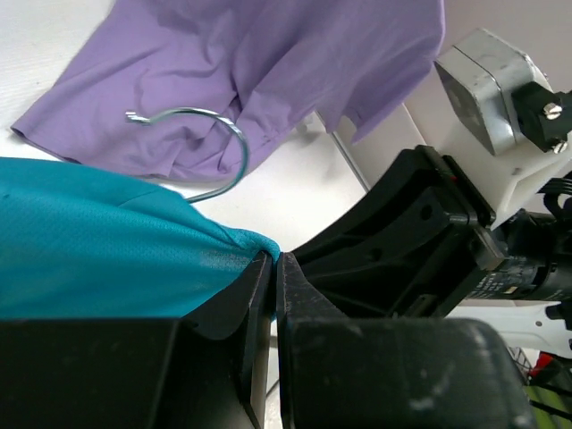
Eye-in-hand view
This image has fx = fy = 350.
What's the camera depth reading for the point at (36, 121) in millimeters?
430 millimeters
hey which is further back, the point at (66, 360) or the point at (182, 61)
the point at (182, 61)
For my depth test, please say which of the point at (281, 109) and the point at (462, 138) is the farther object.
the point at (281, 109)
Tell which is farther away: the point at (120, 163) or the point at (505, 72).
the point at (120, 163)
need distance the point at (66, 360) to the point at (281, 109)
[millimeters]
616 millimeters
